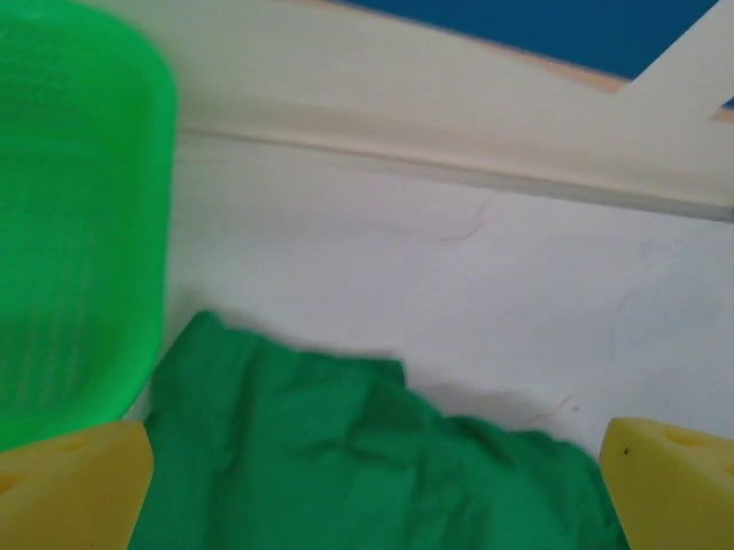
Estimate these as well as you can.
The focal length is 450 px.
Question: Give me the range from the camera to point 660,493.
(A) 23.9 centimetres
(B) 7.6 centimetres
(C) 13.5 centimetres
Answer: B

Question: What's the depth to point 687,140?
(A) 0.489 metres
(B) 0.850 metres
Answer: A

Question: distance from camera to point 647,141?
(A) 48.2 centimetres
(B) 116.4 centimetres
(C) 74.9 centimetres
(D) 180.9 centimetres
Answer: A

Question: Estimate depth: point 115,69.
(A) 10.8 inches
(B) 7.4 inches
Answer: A

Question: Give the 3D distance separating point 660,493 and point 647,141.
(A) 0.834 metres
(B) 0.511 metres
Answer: B

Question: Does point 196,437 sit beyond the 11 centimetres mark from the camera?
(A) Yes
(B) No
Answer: A

